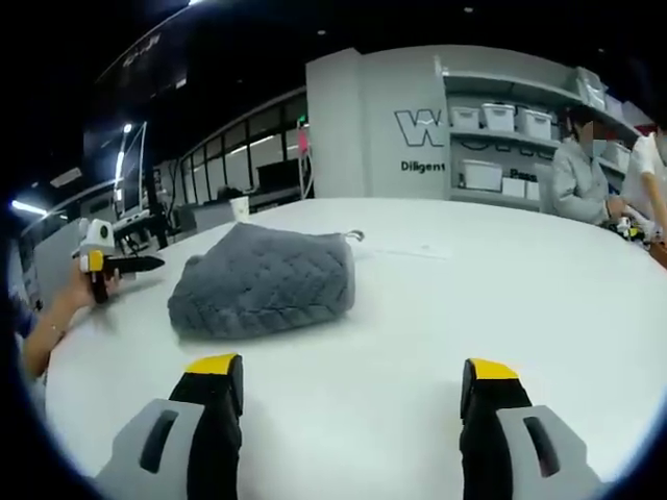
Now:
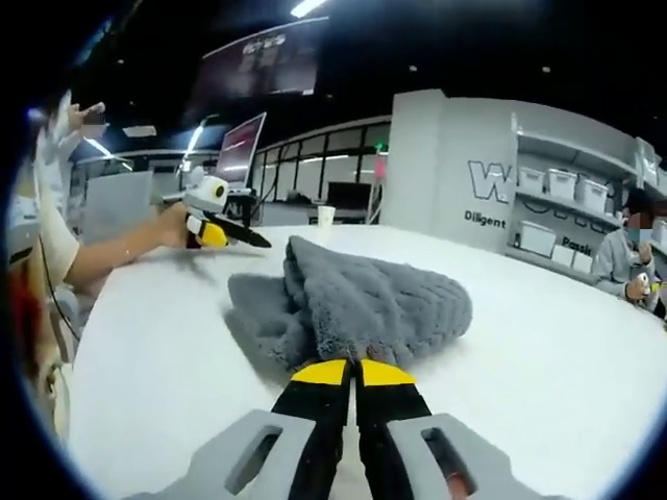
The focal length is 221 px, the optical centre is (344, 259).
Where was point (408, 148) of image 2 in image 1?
[328, 114]
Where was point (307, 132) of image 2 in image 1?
[227, 124]
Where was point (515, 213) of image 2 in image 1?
[453, 154]
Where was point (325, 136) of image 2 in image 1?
[245, 123]
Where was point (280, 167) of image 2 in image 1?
[208, 166]
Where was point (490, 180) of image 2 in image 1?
[421, 127]
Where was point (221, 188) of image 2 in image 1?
[104, 228]
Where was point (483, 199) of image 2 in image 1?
[417, 147]
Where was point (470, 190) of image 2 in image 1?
[402, 140]
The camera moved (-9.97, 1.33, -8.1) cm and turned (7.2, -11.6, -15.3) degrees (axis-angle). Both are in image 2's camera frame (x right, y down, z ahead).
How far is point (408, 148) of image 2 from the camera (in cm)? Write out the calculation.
In image 1: (328, 114)
Lens distortion: too large to triangulate
Estimated depth: about 249.7 cm
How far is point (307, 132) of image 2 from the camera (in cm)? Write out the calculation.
In image 1: (227, 124)
Lens distortion: too large to triangulate
Estimated depth: about 422.7 cm
